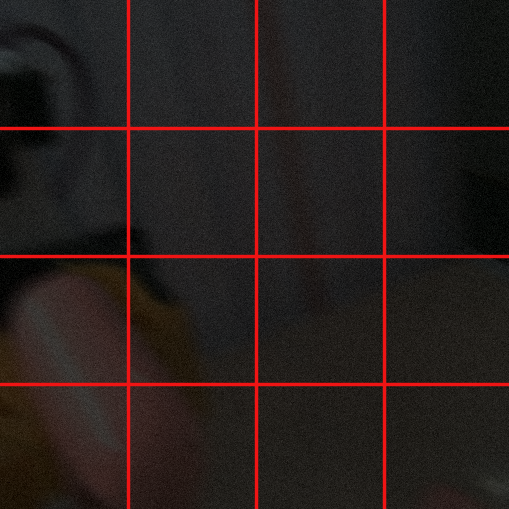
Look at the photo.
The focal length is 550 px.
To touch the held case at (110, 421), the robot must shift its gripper 3.1 cm to the left, 1.0 cm up and 0.2 cm forward.
